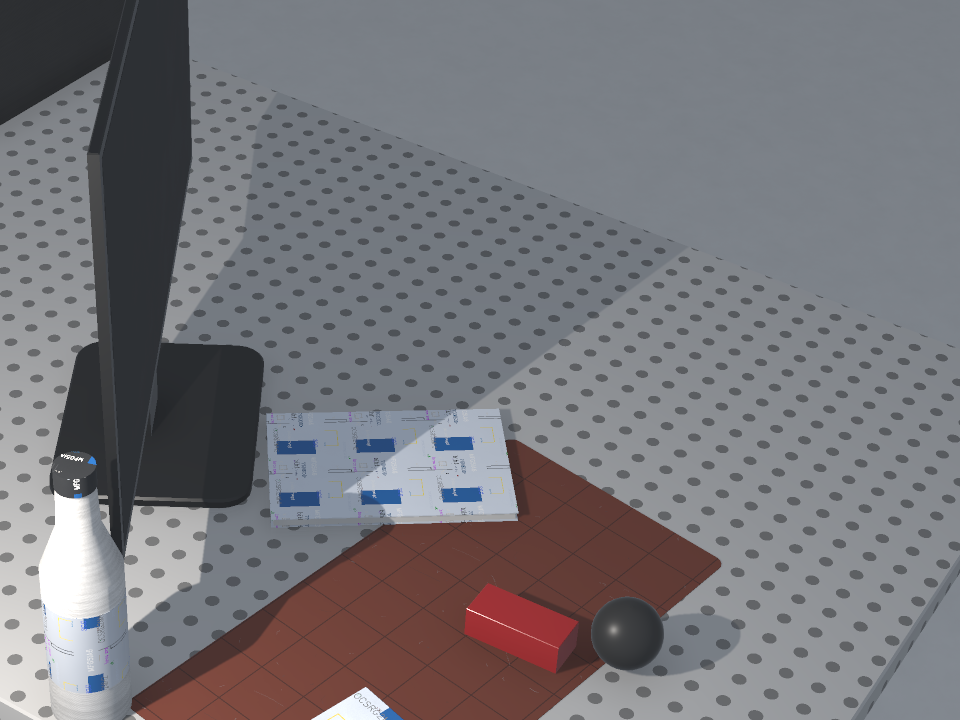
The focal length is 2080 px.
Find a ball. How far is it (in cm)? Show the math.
Location: (627, 633)
Opposite edges: (602, 608), (653, 659)
Span in pixels = sqrt((653 - 602)^2 + (659 - 608)^2) = 72 px
True span: about 5.5 cm
Depth = focal length * true span / span in pixels = 2080 * 5.5 / 72 = 158.9 cm
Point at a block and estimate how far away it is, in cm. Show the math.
Location: (521, 628)
Opposite edges: (469, 605), (572, 650)
Span in pixels = sqrt((572 - 469)^2 + (650 - 605)^2) = 112 px
True span: about 8.7 cm
Depth = focal length * true span / span in pixels = 2080 * 8.7 / 112 = 161.6 cm
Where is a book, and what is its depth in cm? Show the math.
Location: (388, 468)
Opposite edges: (268, 470), (508, 464)
Span in pixels = sqrt((508 - 268)^2 + (470 - 464)^2) = 240 px
True span: about 20.6 cm
Depth = focal length * true span / span in pixels = 2080 * 20.6 / 240 = 178.5 cm
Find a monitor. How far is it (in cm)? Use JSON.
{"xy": [134, 296], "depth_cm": 155.1}
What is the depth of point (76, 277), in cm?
200.3
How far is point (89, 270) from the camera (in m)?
2.014
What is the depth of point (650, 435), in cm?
186.1
